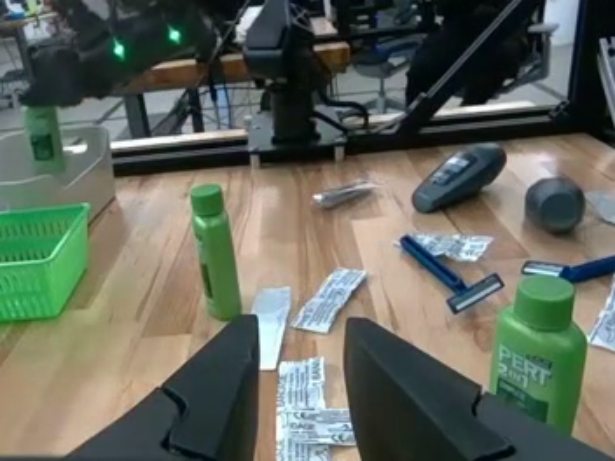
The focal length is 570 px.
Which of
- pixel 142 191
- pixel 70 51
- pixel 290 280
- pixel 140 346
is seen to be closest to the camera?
pixel 140 346

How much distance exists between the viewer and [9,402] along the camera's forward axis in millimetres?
346

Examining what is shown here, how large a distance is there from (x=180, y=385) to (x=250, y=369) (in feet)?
0.039

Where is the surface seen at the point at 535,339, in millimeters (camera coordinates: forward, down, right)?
(249, 47, 96)

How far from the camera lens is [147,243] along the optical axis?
542 millimetres

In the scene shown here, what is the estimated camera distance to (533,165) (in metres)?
0.647

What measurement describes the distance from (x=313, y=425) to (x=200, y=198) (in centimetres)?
16.5

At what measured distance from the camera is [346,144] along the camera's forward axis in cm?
74.8

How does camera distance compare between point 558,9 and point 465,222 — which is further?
point 558,9

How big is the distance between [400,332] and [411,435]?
0.322 meters

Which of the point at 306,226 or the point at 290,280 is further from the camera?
the point at 306,226

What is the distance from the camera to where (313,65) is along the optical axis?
0.698m

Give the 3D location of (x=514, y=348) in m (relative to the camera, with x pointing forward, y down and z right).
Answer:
(0.259, 0.053, 0.091)

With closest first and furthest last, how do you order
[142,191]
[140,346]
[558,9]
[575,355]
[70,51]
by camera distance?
[575,355] → [140,346] → [70,51] → [142,191] → [558,9]

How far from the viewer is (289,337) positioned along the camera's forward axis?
1.287 ft

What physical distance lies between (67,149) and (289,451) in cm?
51.5

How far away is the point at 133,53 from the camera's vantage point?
0.536 meters

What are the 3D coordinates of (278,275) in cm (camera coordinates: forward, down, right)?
(47.2, 3.7, -2.5)

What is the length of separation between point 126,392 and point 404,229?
0.951 feet

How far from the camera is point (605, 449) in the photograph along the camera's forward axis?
29.3 centimetres

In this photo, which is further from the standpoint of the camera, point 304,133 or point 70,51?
point 304,133

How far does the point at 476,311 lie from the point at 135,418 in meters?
0.371

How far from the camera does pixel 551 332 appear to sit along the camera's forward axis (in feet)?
0.813
